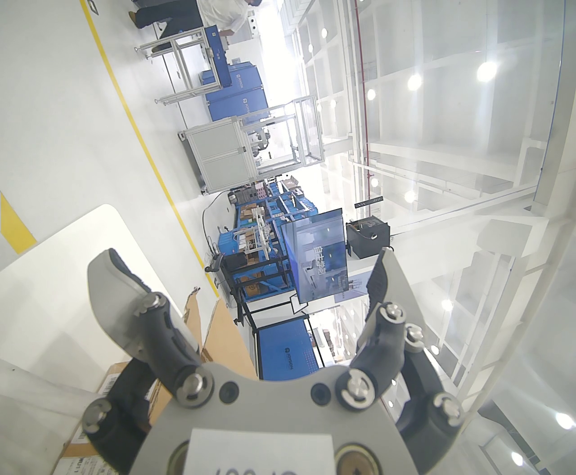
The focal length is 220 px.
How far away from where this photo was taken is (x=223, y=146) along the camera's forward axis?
300.8 cm

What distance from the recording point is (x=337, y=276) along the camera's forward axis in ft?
10.419

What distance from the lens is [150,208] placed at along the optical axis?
1725mm

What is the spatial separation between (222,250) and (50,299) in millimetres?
3124

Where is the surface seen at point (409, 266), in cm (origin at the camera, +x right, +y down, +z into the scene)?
(267.4, 50.5, 420.8)

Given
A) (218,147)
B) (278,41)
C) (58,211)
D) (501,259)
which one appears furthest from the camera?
(278,41)

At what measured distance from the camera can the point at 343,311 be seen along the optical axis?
5703 millimetres

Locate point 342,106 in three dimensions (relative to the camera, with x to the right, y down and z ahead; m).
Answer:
(2.196, -4.373, 6.858)

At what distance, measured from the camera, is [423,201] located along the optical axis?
4.966 metres

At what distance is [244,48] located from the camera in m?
6.818

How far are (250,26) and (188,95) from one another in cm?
681.2

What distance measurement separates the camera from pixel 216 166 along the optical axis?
122.15 inches

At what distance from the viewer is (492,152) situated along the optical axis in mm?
3353

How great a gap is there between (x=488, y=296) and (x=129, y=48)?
6.323 meters

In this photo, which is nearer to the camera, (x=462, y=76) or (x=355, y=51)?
(x=462, y=76)

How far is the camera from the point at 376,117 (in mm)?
5898

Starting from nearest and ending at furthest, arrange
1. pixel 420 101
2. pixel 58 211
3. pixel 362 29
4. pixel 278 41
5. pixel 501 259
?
pixel 58 211
pixel 501 259
pixel 420 101
pixel 362 29
pixel 278 41

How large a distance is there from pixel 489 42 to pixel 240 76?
4.979 metres

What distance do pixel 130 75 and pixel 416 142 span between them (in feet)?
18.129

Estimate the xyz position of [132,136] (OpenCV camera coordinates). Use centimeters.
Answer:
(-116.8, -85.7, 170.4)

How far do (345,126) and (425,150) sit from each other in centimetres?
318.5

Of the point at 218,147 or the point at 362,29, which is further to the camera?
the point at 362,29

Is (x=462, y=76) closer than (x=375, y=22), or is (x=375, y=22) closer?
(x=462, y=76)
